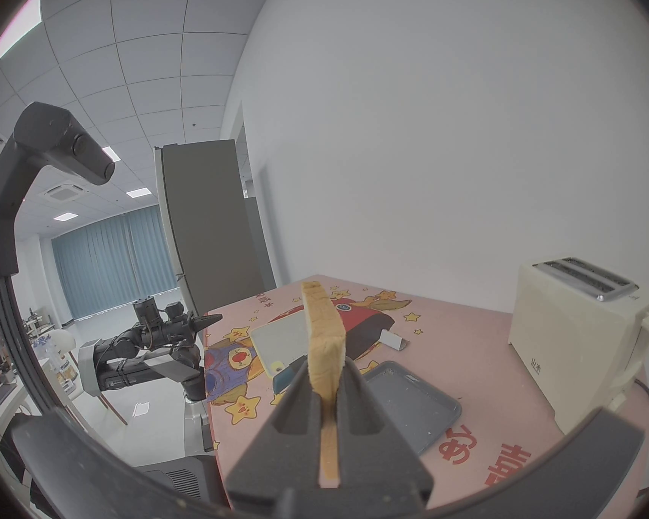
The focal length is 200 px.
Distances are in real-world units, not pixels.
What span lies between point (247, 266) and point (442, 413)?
1207 mm

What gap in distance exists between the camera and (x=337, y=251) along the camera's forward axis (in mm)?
853

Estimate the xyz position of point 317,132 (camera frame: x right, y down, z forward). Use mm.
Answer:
(-32, -539, 745)

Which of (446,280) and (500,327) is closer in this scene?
(500,327)

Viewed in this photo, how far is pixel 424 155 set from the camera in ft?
1.401

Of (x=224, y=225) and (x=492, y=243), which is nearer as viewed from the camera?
(x=492, y=243)

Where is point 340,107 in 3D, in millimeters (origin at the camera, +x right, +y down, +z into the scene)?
(53, -552, 603)

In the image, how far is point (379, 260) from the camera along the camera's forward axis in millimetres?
662

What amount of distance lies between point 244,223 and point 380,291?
0.925m

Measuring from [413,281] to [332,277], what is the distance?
44.7 centimetres

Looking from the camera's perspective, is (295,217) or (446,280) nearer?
(446,280)

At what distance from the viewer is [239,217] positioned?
1151 millimetres

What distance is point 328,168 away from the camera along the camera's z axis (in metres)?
0.755

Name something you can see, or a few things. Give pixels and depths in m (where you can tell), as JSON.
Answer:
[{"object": "bread", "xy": [322, 331], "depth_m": 0.071}, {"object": "toaster", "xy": [582, 331]}]

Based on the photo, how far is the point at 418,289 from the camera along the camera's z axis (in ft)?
1.814

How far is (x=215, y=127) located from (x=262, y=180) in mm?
2155

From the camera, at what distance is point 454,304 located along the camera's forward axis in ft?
1.498

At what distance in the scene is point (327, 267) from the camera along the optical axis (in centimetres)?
95.9
